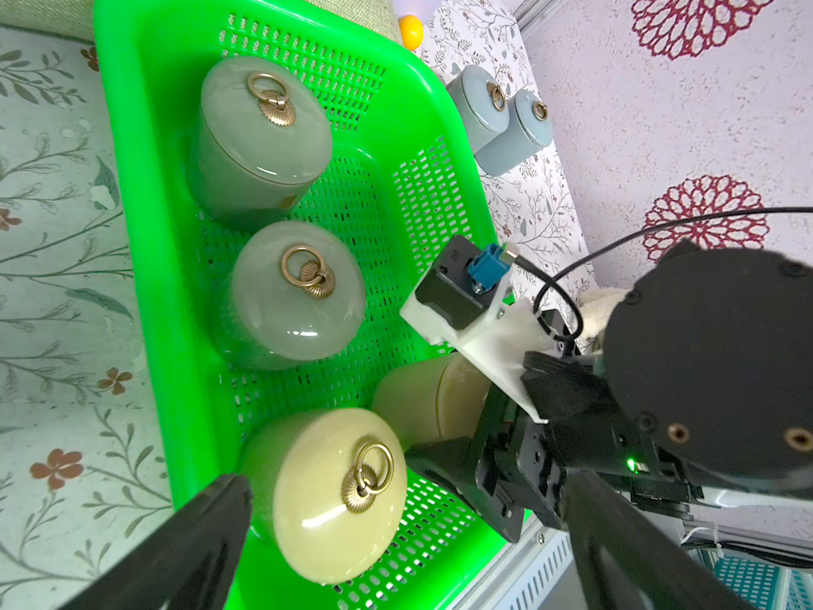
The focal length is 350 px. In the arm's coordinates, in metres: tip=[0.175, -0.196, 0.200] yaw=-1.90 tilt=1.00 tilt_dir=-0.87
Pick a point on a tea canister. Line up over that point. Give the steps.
Tea canister: at (260, 149)
Where the gripper would land: (286, 462)
Error right in the picture: about -0.034 m
Error up in the picture: about 0.152 m
Picture right, in the arm's axes = (cos(yaw), sin(yaw)) = (cos(-1.90), sin(-1.90)) = (-0.323, -0.946)
Picture up, in the arm's axes = (-sin(yaw), cos(yaw)) = (0.946, -0.323)
Move = error right * picture right + error up * picture up = -0.034 * (-0.323, -0.946) + 0.152 * (0.946, -0.323) = (0.155, -0.017) m
Goal = tip + move = (0.175, -0.196) + (0.155, -0.017) = (0.330, -0.213) m
Distance to move = sqrt(0.155^2 + (-0.017)^2) = 0.156 m
Lined up before the move (within 0.02 m)? 0.156 >= 0.02, so no
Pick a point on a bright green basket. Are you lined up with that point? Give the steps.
Bright green basket: at (396, 195)
Where the gripper would land: (286, 462)
Error right in the picture: about 0.116 m
Error up in the picture: about 0.230 m
Picture right, in the arm's axes = (cos(yaw), sin(yaw)) = (cos(-1.90), sin(-1.90)) = (-0.323, -0.946)
Picture up, in the arm's axes = (-sin(yaw), cos(yaw)) = (0.946, -0.323)
Move = error right * picture right + error up * picture up = 0.116 * (-0.323, -0.946) + 0.230 * (0.946, -0.323) = (0.180, -0.184) m
Goal = tip + move = (0.175, -0.196) + (0.180, -0.184) = (0.355, -0.380) m
Distance to move = sqrt(0.180^2 + (-0.184)^2) = 0.257 m
Lined up (within 0.02 m)? 0.257 >= 0.02, so no
